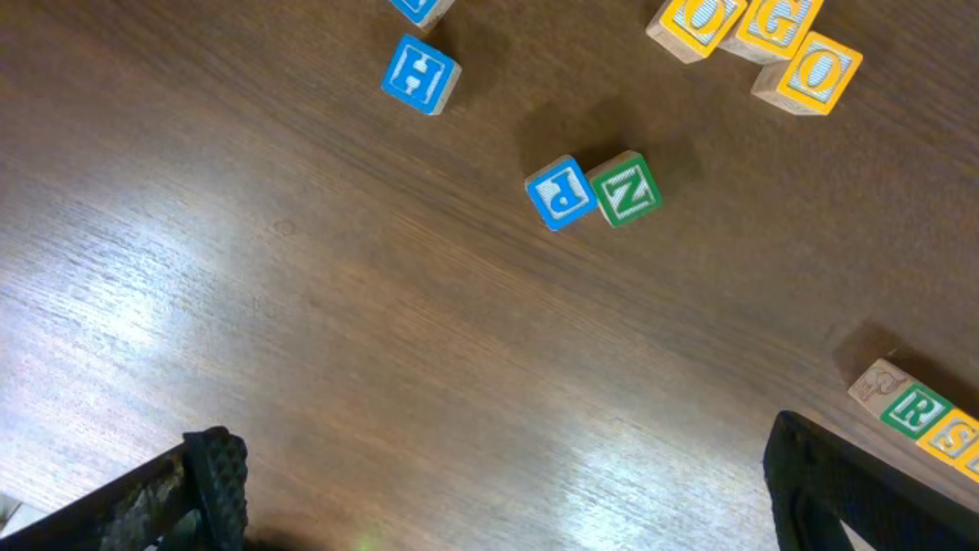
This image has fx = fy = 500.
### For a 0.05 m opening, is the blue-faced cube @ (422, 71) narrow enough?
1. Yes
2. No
1. Yes

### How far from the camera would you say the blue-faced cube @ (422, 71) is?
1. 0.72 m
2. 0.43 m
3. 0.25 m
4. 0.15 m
3. 0.25 m

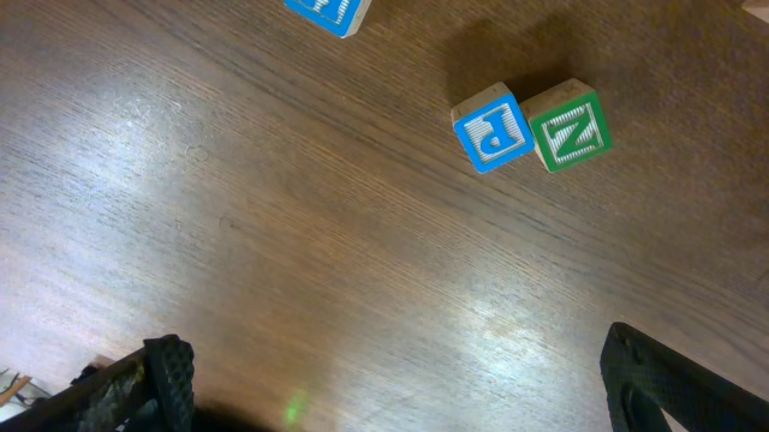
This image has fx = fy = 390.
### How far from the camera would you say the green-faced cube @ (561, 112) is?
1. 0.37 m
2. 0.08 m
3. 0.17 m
3. 0.17 m

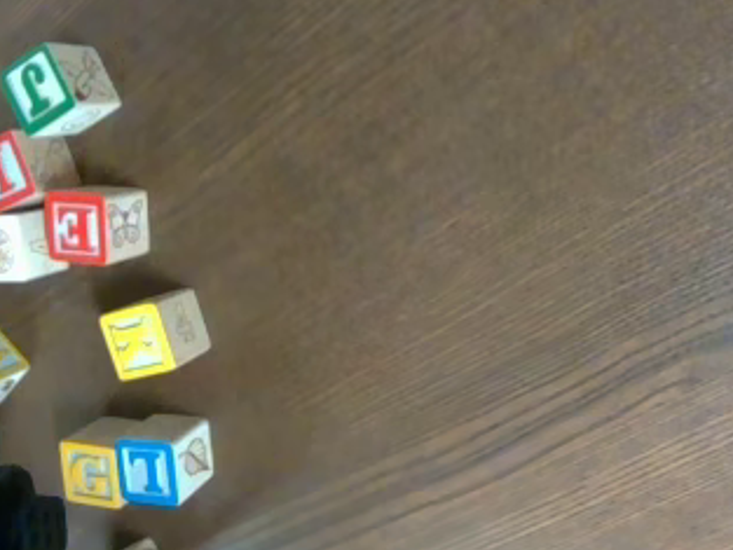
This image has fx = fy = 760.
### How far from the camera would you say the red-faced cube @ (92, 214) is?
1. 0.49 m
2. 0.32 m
2. 0.32 m

